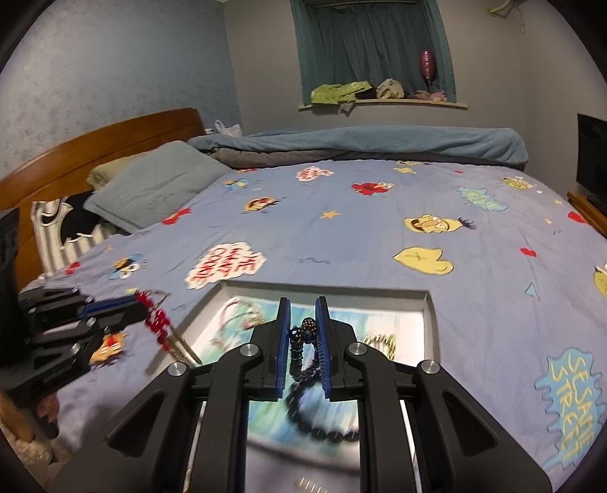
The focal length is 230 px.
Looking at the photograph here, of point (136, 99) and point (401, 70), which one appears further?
point (401, 70)

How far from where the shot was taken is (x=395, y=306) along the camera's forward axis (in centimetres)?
25.4

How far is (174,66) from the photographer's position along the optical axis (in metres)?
1.216

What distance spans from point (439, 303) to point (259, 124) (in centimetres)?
242.8

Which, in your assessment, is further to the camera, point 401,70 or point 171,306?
point 401,70

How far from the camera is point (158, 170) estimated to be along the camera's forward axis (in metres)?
0.886

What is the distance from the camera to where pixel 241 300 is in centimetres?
33.7

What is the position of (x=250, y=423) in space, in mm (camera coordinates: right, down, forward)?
(-47, 167, 174)

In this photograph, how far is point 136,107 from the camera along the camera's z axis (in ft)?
3.388

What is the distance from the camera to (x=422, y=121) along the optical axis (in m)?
1.668

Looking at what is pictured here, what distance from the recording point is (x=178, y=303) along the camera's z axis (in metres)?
0.352

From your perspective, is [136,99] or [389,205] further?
[136,99]

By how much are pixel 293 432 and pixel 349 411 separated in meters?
0.055

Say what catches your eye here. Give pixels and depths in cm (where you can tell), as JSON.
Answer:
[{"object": "dark blue bead strand", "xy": [301, 350]}, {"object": "tray", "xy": [430, 325], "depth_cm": 20.4}]

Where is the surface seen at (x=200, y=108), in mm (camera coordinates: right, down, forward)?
(-846, -1184, 1576)

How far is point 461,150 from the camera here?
0.774m

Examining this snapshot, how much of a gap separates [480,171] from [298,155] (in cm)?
81.9

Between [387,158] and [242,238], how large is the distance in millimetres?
777
